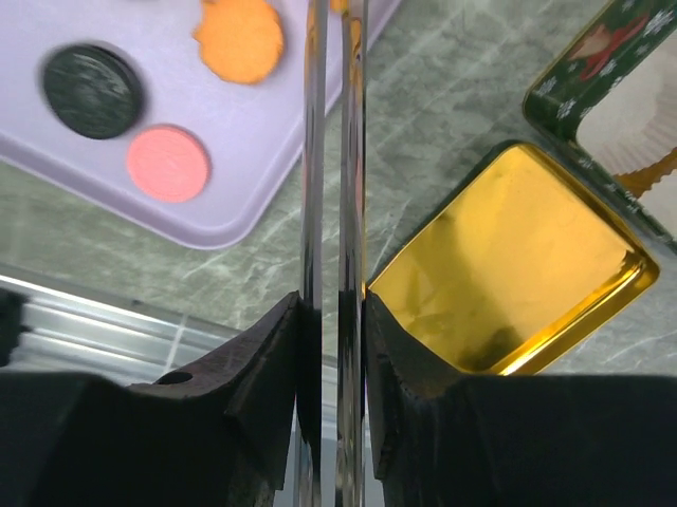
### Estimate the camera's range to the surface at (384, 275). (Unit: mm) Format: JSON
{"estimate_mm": 298}

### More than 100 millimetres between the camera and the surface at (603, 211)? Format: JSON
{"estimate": true}

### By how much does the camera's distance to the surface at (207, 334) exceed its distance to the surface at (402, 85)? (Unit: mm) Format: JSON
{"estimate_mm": 87}

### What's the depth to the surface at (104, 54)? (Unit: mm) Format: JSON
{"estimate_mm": 201}

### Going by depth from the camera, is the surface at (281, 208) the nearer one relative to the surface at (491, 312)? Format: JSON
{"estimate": true}

